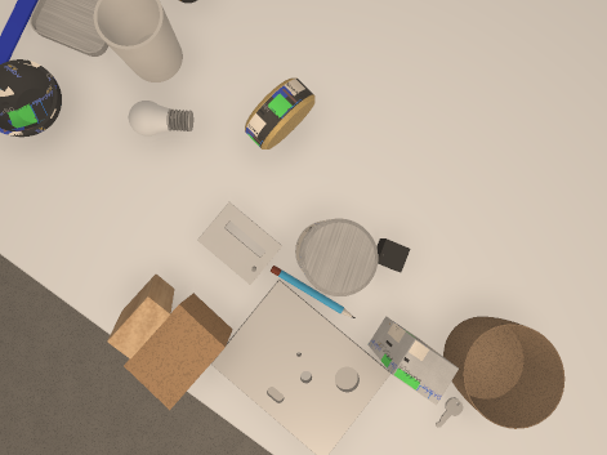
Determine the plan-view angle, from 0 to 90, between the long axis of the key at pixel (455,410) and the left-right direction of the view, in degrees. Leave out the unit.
46
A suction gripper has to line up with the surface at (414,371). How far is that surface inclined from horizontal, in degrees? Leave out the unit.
0
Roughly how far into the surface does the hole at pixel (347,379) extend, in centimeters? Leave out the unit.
0.9
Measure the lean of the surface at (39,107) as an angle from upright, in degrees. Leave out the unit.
90
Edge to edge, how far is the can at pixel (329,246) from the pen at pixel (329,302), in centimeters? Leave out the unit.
0.8
